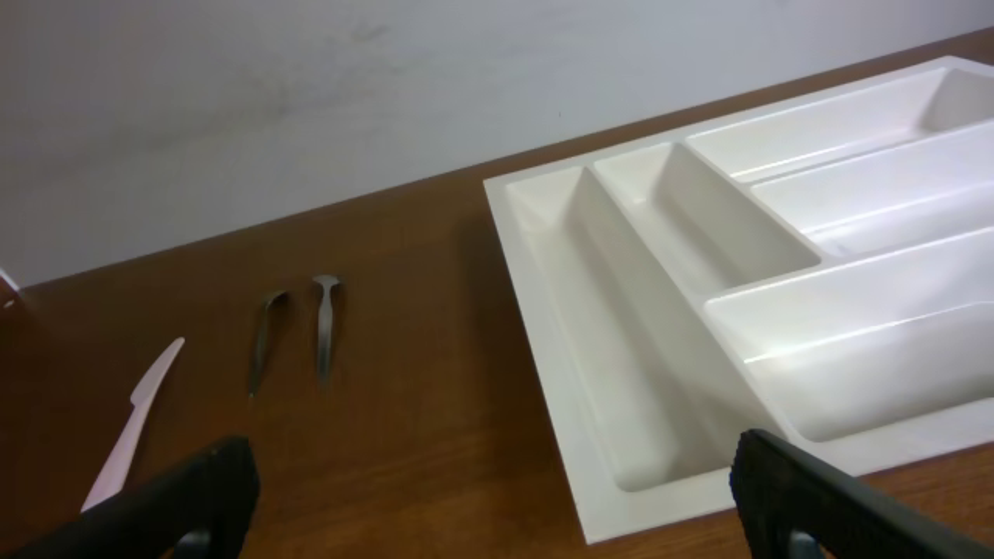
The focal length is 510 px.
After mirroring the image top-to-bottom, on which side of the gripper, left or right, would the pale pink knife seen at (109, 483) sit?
Left.
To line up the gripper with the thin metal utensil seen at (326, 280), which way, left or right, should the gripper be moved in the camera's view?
Left.
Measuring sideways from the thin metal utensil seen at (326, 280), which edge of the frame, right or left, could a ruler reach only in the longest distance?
Right.
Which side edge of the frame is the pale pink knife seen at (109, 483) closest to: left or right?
Left.
